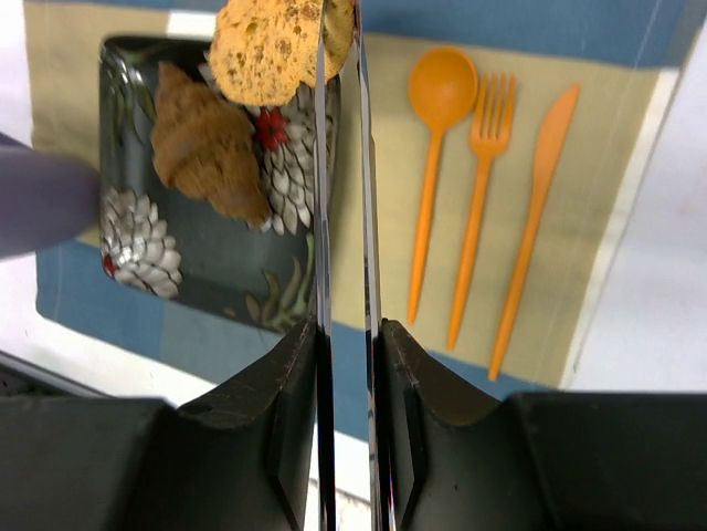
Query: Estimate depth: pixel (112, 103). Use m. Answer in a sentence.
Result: Pixel (112, 103) is at a depth of 0.322 meters.
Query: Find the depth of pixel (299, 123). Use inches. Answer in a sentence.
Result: The estimated depth of pixel (299, 123) from the camera is 11.3 inches.
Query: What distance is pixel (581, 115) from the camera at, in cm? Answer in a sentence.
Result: The depth of pixel (581, 115) is 24.3 centimeters.
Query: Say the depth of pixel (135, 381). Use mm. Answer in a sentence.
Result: The estimated depth of pixel (135, 381) from the camera is 418 millimeters.
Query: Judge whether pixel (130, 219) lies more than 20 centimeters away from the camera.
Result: Yes.
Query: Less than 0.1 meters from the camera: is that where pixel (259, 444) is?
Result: Yes.
